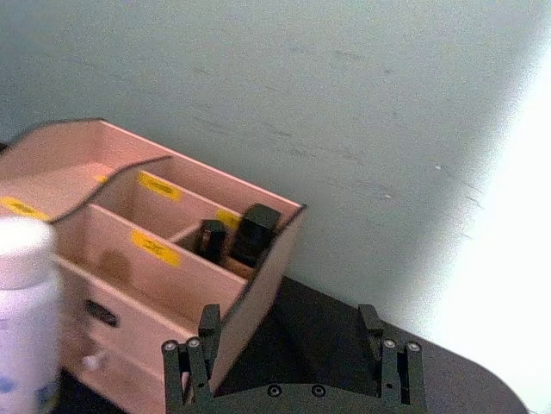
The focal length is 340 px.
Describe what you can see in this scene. A pale pink desk organizer with several compartments and yellow labels stands on a dark surface against a light grey wall. Two dark objects sit in one of its compartments, and a white bottle is partly visible at the left edge. Black gripper fingers show at the bottom of the view.
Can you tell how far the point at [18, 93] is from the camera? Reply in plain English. Maybe 545 mm.
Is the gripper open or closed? The gripper is open.
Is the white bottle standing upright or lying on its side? The white bottle is standing upright.
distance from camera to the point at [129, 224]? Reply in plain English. Maybe 288 mm.
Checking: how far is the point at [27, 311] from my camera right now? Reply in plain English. 183 mm or so.
